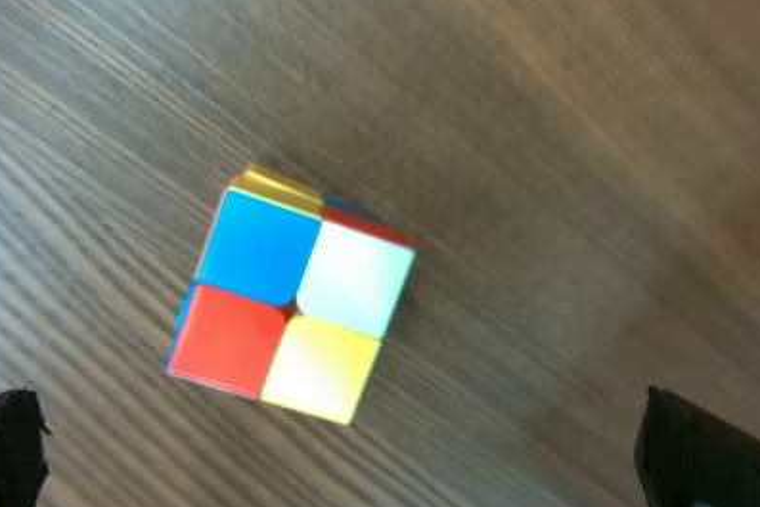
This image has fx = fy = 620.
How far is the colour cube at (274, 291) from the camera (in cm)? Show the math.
True span ≈ 5.0 cm
Opposite edges: (199, 264), (384, 332)
Span in pixels = √((384 − 199)² + (332 − 264)²) = 197 px
Depth = focal length × true span / span in pixels = 620 × 5.0 / 197 = 15.7 cm
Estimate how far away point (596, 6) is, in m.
0.201
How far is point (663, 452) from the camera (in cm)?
8.8
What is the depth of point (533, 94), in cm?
20.3
